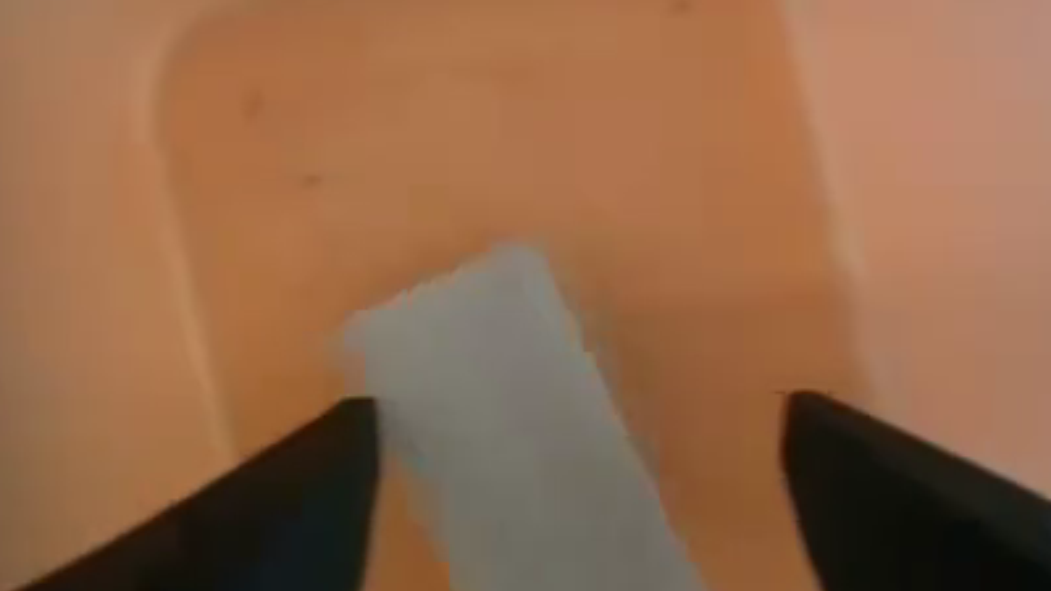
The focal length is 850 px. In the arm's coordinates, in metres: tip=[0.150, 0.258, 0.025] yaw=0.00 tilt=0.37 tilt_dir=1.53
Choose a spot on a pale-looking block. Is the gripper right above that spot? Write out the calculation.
Pale-looking block: pixel (532, 474)
Going straight down, the gripper lands at: (567, 419)
Gap right in the picture ≈ -0.006 m
Gap up in the picture ≈ -0.008 m
Picture right, in the arm's axes = (cos(yaw), sin(yaw)) = (cos(0.00), sin(0.00)) = (1.000, 0.000)
Picture up, in the arm's axes = (-sin(yaw), cos(yaw)) = (0.000, 1.000)
Move = gap right × picture right + gap up × picture up = -0.006 × (1.000, 0.000) + (-0.008) × (0.000, 1.000) = (-0.006, -0.008) m
Goal = tip + move = (0.150, 0.258) + (-0.006, -0.008) = (0.144, 0.250) m
Distance to move = √((-0.006)² + (-0.008)²) = 0.010 m
Lined up (within 0.02 m)? 0.010 < 0.02, so yes
